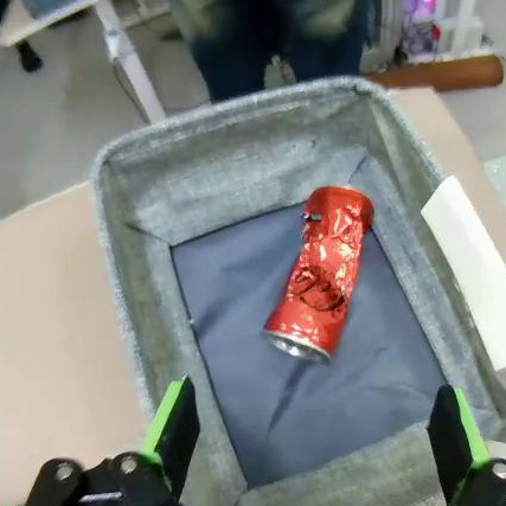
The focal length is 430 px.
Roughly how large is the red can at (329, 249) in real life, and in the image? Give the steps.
Actual span ≈ 13.2 cm
Edges: (294, 355), (350, 187)
Apparent span = √((350 − 294)² + (355 − 187)²) = 177 px
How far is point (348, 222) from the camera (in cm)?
30.9
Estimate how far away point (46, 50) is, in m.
1.91
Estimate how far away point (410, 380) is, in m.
0.31
